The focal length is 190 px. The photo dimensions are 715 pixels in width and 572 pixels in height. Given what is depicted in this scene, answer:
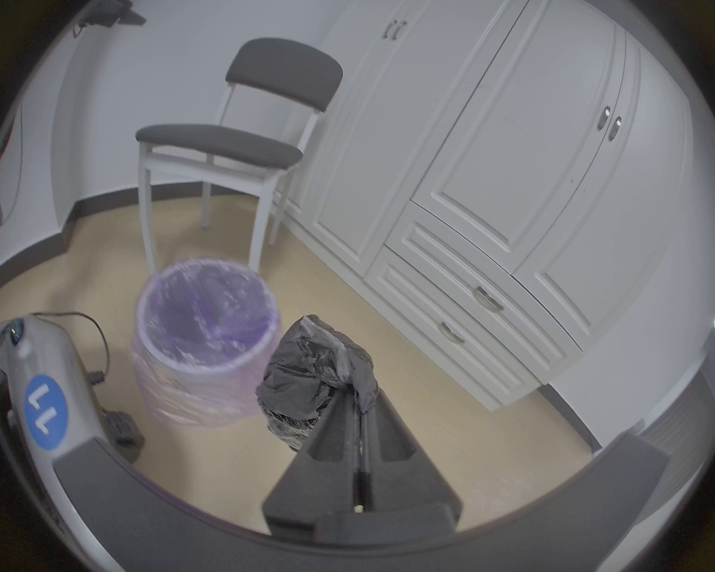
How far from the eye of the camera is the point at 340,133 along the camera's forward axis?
65.3 centimetres

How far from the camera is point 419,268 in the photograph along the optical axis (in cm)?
65.0

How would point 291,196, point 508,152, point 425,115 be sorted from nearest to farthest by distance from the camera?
point 508,152 < point 425,115 < point 291,196

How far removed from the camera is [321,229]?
859 mm

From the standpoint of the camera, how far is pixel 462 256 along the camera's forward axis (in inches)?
21.81

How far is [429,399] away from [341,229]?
0.734 meters

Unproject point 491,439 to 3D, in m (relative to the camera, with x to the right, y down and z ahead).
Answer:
(0.520, 0.594, 0.531)

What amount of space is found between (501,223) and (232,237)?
1019 mm

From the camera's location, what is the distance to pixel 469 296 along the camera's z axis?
0.574 m

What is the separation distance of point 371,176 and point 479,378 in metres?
0.859

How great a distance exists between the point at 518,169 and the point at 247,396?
80.1 centimetres

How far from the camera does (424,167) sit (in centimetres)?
53.7

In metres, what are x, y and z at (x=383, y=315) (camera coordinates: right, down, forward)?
(0.112, 0.125, 0.813)

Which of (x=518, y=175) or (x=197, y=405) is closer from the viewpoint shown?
(x=197, y=405)

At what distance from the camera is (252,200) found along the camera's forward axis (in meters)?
1.082

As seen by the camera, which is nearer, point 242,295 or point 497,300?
point 242,295

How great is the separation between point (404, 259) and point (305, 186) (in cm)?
58.5

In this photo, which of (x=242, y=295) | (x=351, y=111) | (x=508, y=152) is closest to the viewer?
(x=242, y=295)

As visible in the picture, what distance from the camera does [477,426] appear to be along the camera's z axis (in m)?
0.560

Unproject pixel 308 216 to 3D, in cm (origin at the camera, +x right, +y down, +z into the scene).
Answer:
(-23.1, -33.1, 87.9)

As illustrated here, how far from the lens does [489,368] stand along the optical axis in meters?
0.592

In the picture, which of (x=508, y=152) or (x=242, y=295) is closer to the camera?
(x=242, y=295)

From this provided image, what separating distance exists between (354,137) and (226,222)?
2.317 ft
